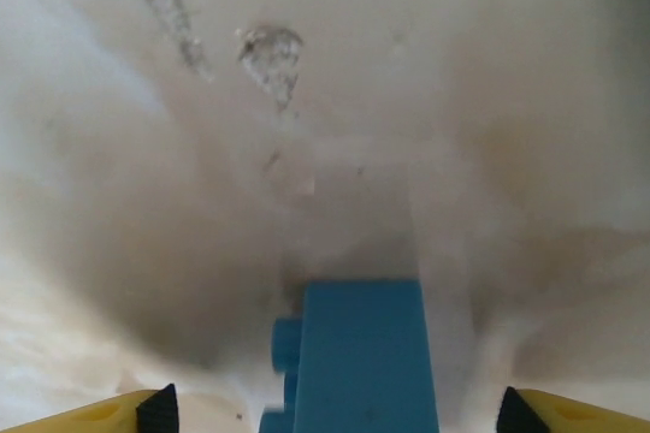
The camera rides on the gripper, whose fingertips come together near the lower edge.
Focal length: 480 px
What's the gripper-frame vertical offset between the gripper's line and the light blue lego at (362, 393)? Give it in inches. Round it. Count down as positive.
-1
